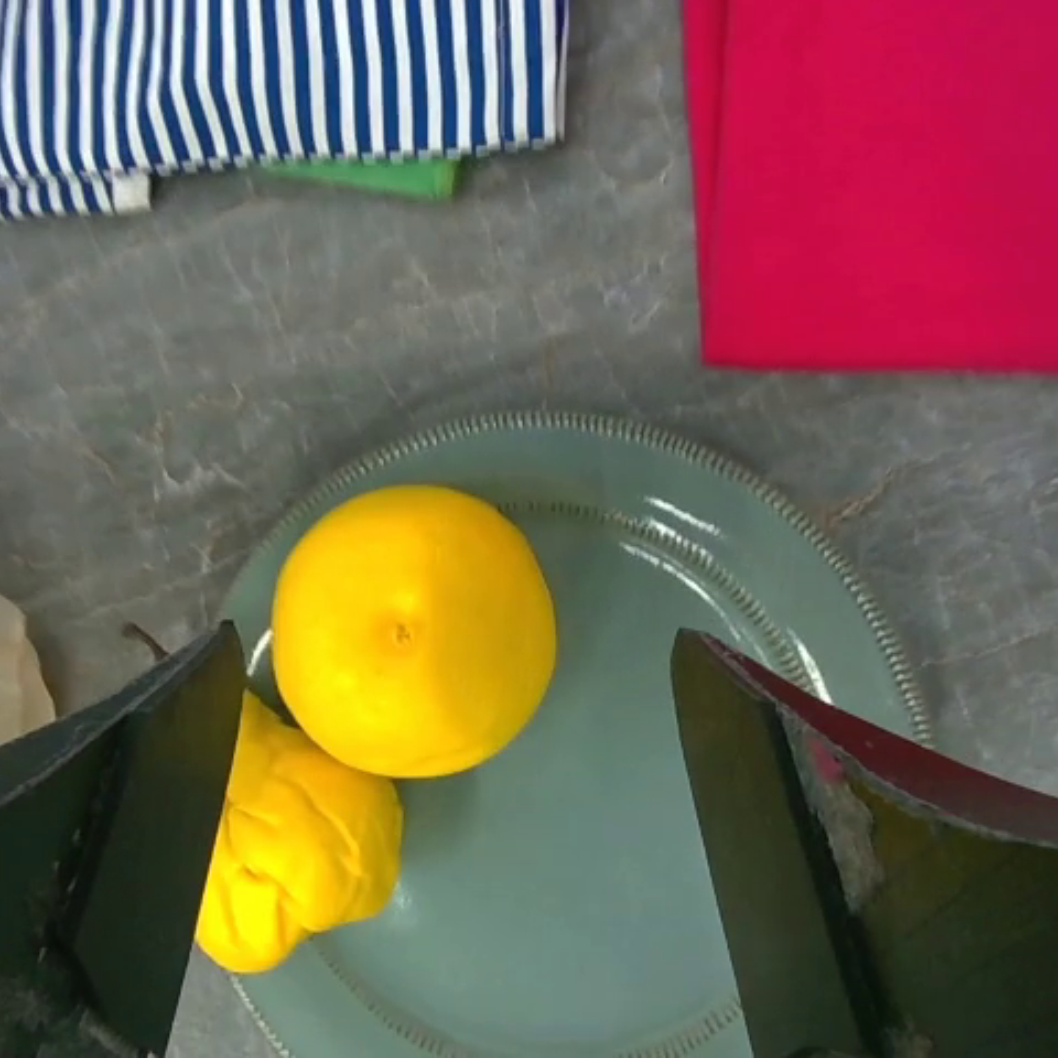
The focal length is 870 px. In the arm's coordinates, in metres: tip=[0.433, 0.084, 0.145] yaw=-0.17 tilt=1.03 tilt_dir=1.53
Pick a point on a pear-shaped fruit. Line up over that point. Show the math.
Pear-shaped fruit: at (296, 838)
Spot straight below the gripper: (506, 653)
Offset right in the image ≈ -0.054 m
Offset up in the image ≈ -0.045 m
Image right, in the arm's axes = (cos(yaw), sin(yaw)) = (cos(-0.17), sin(-0.17)) = (0.986, -0.169)
Image up, in the arm's axes = (-sin(yaw), cos(yaw)) = (0.169, 0.986)
Move = offset right × image right + offset up × image up = -0.054 × (0.986, -0.169) + (-0.045) × (0.169, 0.986) = (-0.061, -0.035) m
Goal = tip + move = (0.433, 0.084) + (-0.061, -0.035) = (0.372, 0.049) m
Length of the move = √((-0.061)² + (-0.035)²) = 0.070 m
Lined up already (within 0.02 m)? 0.070 ≥ 0.02, so no
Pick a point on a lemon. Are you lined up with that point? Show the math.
Lemon: at (413, 631)
Spot straight below the gripper: (506, 653)
Offset right in the image ≈ -0.020 m
Offset up in the image ≈ 0.005 m
Image right, in the arm's axes = (cos(yaw), sin(yaw)) = (cos(-0.17), sin(-0.17)) = (0.986, -0.169)
Image up, in the arm's axes = (-sin(yaw), cos(yaw)) = (0.169, 0.986)
Move = offset right × image right + offset up × image up = -0.020 × (0.986, -0.169) + 0.005 × (0.169, 0.986) = (-0.019, 0.008) m
Goal = tip + move = (0.433, 0.084) + (-0.019, 0.008) = (0.414, 0.092) m
Length of the move = √((-0.019)² + 0.008²) = 0.021 m
Lined up (within 0.02 m)? 0.021 ≥ 0.02, so no
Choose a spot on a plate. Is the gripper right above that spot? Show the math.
Plate: at (649, 926)
Spot straight below the gripper: (506, 653)
Offset right in the image ≈ 0.030 m
Offset up in the image ≈ -0.078 m
Image right, in the arm's axes = (cos(yaw), sin(yaw)) = (cos(-0.17), sin(-0.17)) = (0.986, -0.169)
Image up, in the arm's axes = (-sin(yaw), cos(yaw)) = (0.169, 0.986)
Move = offset right × image right + offset up × image up = 0.030 × (0.986, -0.169) + (-0.078) × (0.169, 0.986) = (0.016, -0.082) m
Goal = tip + move = (0.433, 0.084) + (0.016, -0.082) = (0.449, 0.002) m
Length of the move = √(0.016² + (-0.082)²) = 0.084 m
Lined up (within 0.02 m)? 0.084 ≥ 0.02, so no
